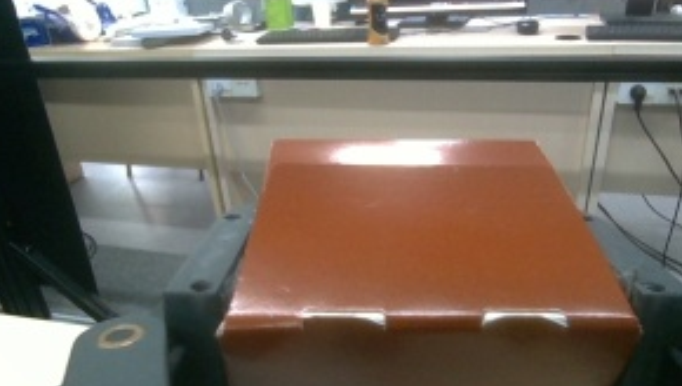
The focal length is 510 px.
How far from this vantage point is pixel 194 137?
1685 mm

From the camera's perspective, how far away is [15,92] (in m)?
1.207

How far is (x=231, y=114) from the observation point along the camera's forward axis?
63.75 inches

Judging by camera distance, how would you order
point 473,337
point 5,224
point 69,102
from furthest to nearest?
point 69,102 > point 5,224 > point 473,337

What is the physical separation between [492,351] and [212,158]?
1.693 metres

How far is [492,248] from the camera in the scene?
7.6 cm

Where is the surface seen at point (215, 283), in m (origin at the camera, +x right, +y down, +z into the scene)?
(-0.018, 0.013, 0.075)

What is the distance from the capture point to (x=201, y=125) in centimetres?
165.2

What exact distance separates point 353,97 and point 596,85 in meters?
0.658

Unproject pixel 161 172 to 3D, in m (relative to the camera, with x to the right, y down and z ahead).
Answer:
(-0.909, -0.100, 2.622)

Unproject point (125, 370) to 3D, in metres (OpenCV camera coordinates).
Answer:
(-0.026, 0.022, 0.063)

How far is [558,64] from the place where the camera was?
88.5 centimetres

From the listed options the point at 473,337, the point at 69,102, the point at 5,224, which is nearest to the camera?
the point at 473,337

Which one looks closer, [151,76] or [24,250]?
[151,76]

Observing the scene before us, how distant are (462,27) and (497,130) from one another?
1.241ft

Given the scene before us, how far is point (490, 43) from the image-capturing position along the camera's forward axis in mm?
1363

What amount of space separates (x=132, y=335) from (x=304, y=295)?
0.081 feet

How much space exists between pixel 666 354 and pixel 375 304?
0.143 feet

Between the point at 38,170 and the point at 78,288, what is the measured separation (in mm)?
339

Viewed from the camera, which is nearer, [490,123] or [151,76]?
[151,76]

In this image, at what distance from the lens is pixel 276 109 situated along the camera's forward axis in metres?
1.579

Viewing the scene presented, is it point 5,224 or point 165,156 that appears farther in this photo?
point 165,156

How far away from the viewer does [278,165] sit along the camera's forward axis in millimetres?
95
